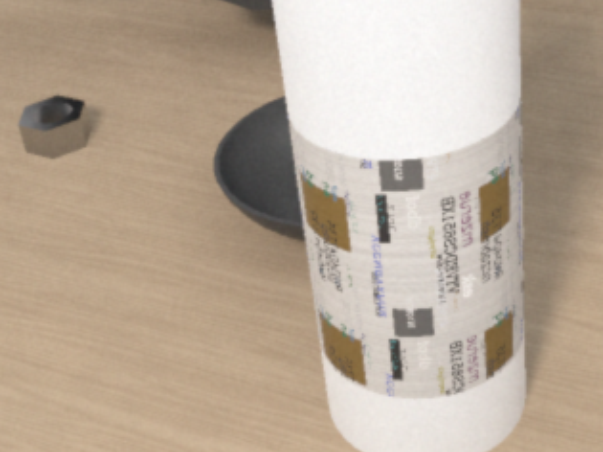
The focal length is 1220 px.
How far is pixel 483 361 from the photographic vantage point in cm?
48.8

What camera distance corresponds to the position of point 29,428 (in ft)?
1.845

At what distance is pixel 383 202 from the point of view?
0.437m

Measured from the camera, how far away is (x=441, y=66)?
0.405 m

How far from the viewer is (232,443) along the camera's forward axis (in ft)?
1.771

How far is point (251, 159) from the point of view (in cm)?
69.0

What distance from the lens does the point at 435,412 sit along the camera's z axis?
496mm

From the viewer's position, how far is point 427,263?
0.451 metres

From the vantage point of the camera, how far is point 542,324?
578mm
